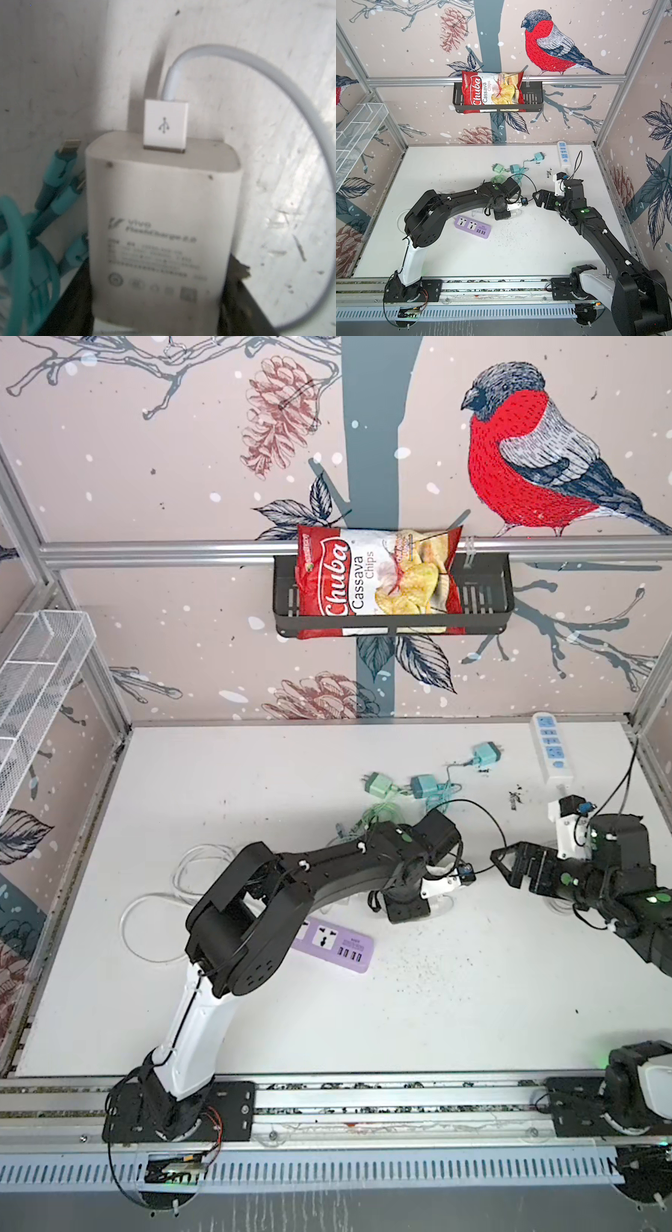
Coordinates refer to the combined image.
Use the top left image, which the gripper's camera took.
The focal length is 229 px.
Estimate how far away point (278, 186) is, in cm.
7.7
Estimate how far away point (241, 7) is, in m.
0.065
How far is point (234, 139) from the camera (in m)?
0.075
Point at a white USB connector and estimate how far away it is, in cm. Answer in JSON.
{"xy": [166, 125], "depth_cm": 6.9}
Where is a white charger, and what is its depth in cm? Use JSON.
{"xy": [164, 218], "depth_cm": 6.7}
